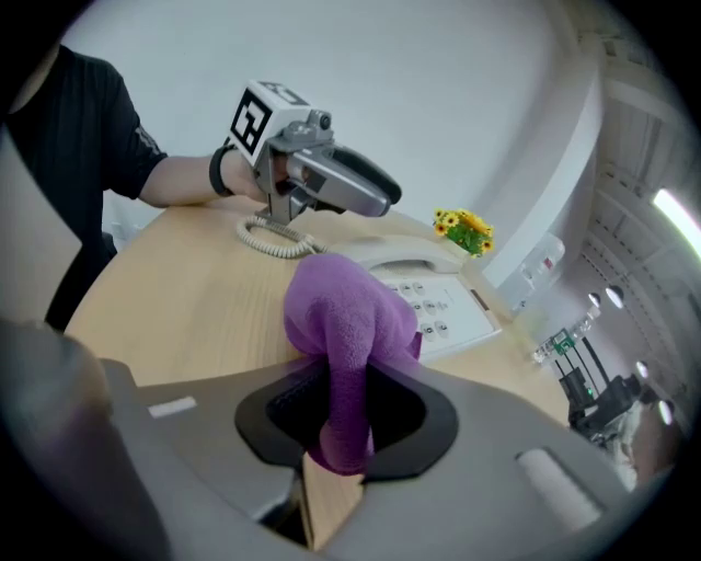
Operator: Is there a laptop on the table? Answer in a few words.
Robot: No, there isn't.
Operator: I need the actual distance from the point at x=306, y=335 to the purple cloth at x=345, y=319, not the on-screen one. Give it in cm. Reply in plain English.
Robot: The real-world distance between the point at x=306, y=335 and the purple cloth at x=345, y=319 is approximately 3.3 cm.
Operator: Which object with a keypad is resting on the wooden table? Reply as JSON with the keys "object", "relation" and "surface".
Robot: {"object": "white telephone", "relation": "on", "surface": "wooden table"}
Operator: If I'm looking through this camera, how far away is the point at x=348, y=245 (cm)? Reply in plain English.
Robot: The point at x=348, y=245 has a depth from the camera of 20.8 cm.
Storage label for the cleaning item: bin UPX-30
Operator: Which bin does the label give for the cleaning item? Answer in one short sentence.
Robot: The label gives bin UPX-30.
Operator: Need depth of the point at x=347, y=293 from the camera. Give it in cm. Reply in plain English.
Robot: From the viewpoint of this photo, the point at x=347, y=293 is 10.4 cm away.
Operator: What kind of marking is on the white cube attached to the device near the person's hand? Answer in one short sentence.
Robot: It has a black-and-white square marker pattern, like a fiducial tag.
